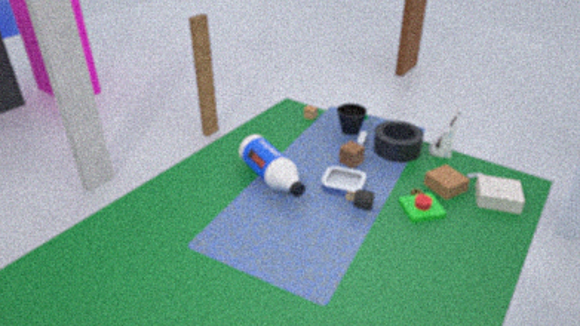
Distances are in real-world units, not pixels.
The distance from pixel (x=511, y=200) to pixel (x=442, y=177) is 0.13 metres.
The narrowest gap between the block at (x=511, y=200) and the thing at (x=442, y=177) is 0.02 metres.
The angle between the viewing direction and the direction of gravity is 56 degrees.
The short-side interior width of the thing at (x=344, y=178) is 0.05 metres.
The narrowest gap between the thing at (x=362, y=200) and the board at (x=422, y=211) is 0.05 metres.
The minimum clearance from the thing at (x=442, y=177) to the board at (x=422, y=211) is 0.02 metres.
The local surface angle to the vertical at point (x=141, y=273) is 90 degrees.
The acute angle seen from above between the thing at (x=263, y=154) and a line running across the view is 57 degrees.
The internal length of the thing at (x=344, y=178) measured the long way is 0.07 metres.
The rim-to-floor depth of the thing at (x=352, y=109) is 0.06 metres.
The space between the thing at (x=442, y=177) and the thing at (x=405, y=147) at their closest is 0.07 metres.
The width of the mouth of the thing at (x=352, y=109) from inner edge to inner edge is 0.07 metres.
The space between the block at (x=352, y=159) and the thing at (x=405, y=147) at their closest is 0.04 metres.
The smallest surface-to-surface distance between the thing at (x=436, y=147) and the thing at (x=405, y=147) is 0.02 metres.
